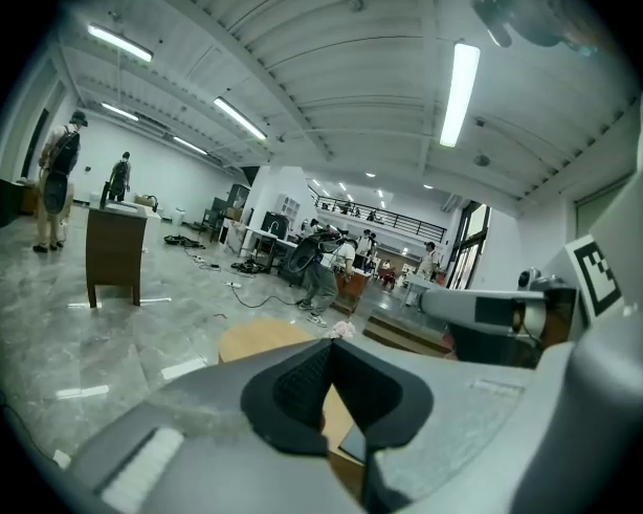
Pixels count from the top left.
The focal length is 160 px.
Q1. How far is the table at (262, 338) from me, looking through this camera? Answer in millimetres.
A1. About 690 millimetres.

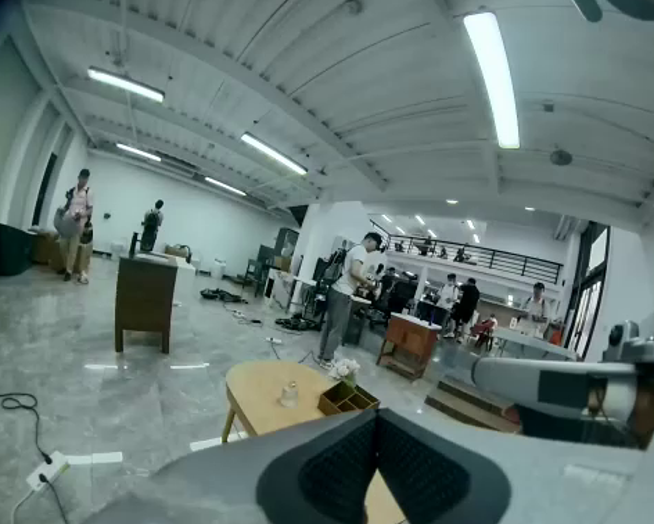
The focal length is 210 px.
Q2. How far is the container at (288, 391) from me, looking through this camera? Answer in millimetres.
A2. About 720 millimetres.

